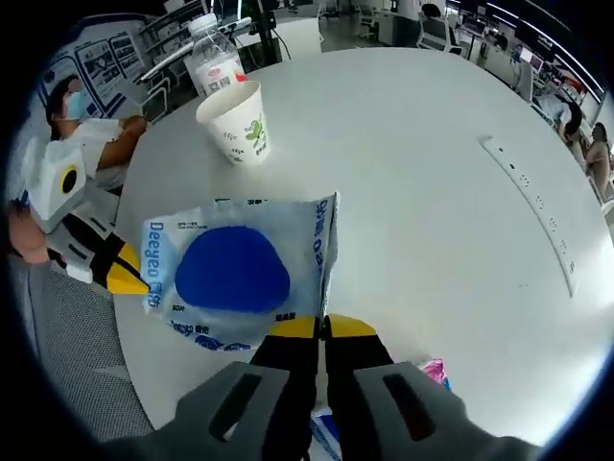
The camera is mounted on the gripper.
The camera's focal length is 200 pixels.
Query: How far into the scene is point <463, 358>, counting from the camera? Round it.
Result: roughly 10 cm
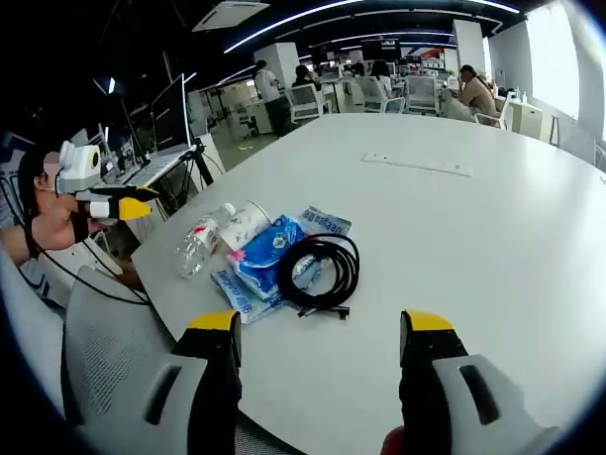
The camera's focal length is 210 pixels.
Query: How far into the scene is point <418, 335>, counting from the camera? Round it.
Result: roughly 7 cm
